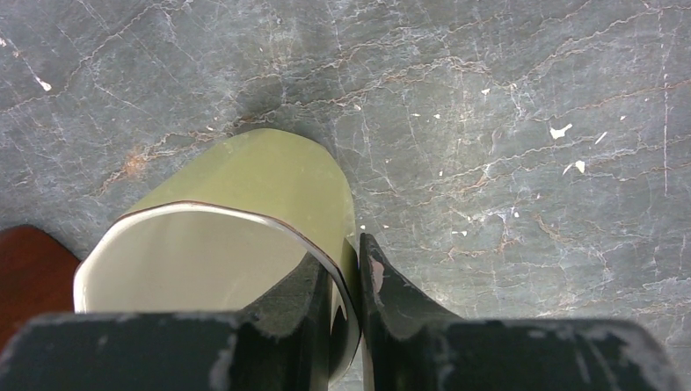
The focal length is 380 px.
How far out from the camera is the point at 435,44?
178 millimetres

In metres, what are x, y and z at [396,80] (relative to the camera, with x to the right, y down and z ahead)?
(0.025, -0.057, 0.187)

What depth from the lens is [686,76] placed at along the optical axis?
0.588ft

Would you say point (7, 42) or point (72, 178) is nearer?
point (7, 42)

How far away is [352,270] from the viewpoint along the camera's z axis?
0.126 m

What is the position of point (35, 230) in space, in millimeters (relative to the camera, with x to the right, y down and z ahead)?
(-193, 22, 238)

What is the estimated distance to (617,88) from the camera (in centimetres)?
18.3

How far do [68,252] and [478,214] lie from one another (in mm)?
258

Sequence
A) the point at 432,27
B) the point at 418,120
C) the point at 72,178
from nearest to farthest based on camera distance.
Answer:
1. the point at 432,27
2. the point at 418,120
3. the point at 72,178

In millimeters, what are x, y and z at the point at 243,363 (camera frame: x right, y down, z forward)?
(-10, 16, 37)

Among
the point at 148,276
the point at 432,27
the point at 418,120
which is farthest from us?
the point at 418,120

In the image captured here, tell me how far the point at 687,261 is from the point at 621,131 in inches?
4.21

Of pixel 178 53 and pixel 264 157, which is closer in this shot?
pixel 264 157

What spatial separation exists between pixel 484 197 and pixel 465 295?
2.92 inches

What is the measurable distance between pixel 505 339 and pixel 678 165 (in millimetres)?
238

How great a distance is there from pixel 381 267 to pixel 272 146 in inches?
3.58

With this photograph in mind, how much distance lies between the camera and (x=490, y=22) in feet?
0.565

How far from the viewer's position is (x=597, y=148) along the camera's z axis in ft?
0.650

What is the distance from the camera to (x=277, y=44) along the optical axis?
182mm

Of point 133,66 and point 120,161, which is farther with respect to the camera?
point 120,161

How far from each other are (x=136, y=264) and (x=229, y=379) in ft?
0.403

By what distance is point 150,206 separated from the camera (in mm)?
108

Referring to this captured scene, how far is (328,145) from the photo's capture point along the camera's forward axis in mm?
205
